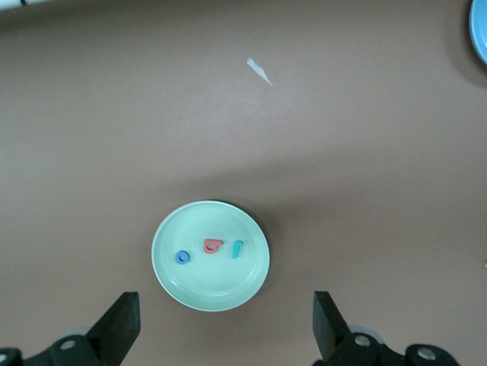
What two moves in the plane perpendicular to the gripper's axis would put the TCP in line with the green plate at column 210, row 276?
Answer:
5 cm to the left and 13 cm down.
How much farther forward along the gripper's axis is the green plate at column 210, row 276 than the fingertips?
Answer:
35 cm.
